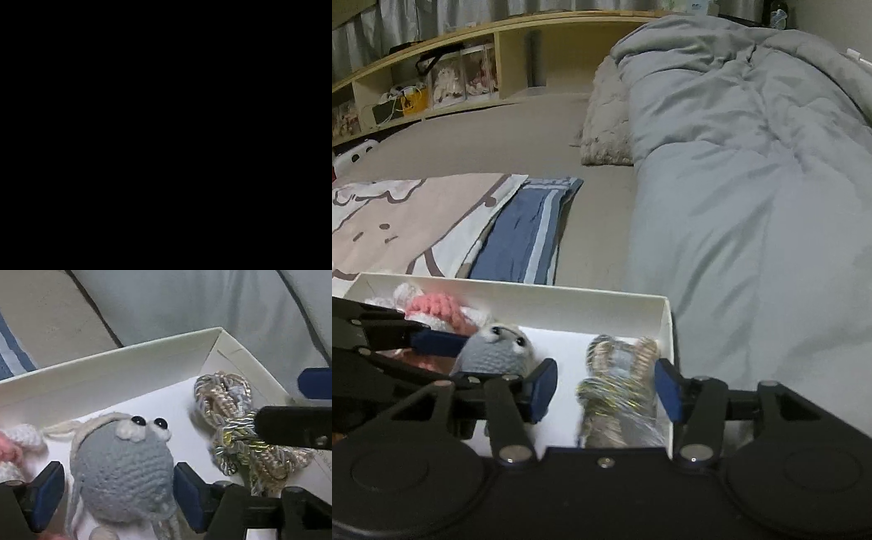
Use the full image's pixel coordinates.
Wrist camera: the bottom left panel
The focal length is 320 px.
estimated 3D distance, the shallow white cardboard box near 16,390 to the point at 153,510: 0.091m
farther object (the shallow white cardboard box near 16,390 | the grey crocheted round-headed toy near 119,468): The shallow white cardboard box
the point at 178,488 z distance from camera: 0.125m
